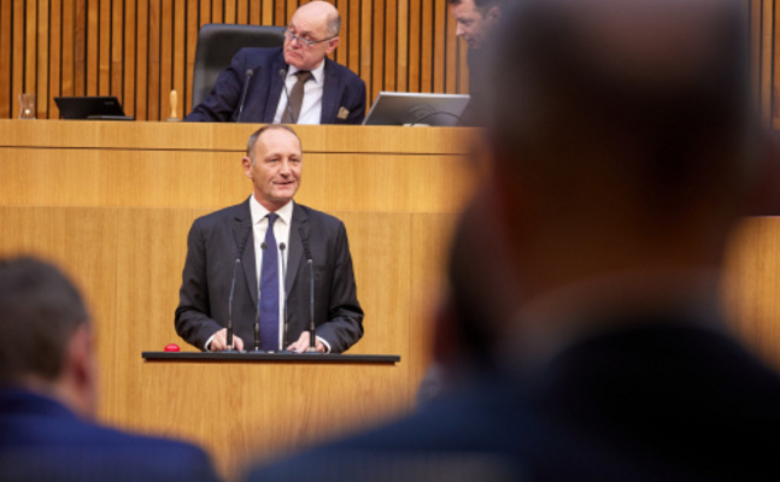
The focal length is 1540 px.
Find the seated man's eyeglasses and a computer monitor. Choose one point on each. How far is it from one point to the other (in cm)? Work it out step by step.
Seated man's eyeglasses: pixel (304, 40), depth ≈ 494.6 cm
Computer monitor: pixel (416, 109), depth ≈ 466.2 cm
Difference in the image plane ≈ 43.1 cm
Depth difference = 494.6 - 466.2 = 28.4 cm
Straight-line distance = sqrt(difference in the image plane^2 + depth difference^2) = sqrt(43.1^2 + 28.4^2) = 51.6 cm
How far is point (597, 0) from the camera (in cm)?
185.4
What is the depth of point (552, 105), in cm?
186.0
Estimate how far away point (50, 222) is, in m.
4.34
